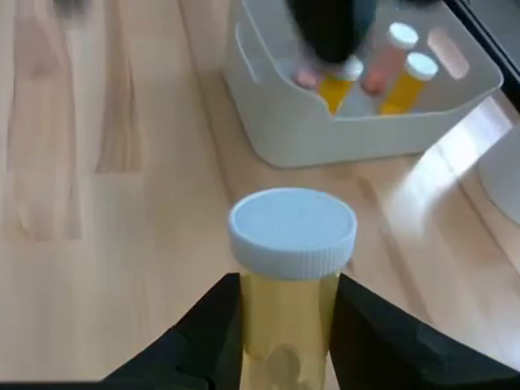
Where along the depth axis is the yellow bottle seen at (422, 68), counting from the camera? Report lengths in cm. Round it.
About 32 cm.

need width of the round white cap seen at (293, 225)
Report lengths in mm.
Approximately 23 mm.

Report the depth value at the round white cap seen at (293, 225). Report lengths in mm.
Approximately 79 mm.

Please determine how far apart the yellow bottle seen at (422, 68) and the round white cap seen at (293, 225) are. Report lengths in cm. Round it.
About 30 cm, straight-line.

